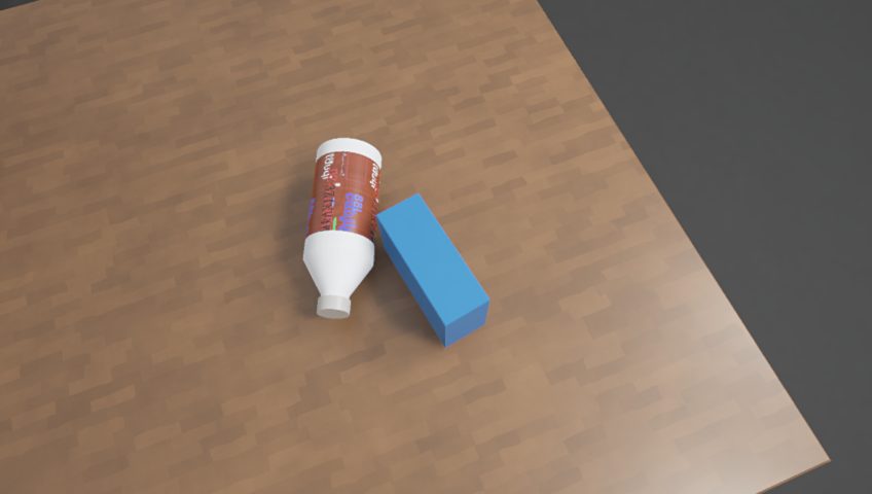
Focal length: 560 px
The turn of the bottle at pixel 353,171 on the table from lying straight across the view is 89 degrees.
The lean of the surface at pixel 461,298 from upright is 90 degrees.
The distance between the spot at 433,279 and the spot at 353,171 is 5.5 inches.
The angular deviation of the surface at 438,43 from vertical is 90 degrees.
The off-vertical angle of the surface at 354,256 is 41 degrees.
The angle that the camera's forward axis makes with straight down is 24 degrees.
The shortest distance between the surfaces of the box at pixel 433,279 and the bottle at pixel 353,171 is 0.2 inches.
